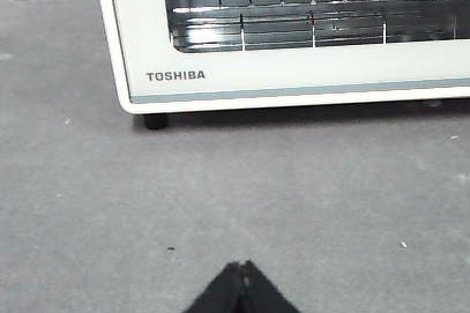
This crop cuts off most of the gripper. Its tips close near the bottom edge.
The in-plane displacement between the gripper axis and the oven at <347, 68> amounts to 0.076 metres to the right and 0.009 metres up.
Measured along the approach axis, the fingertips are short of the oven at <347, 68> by 0.276 metres.
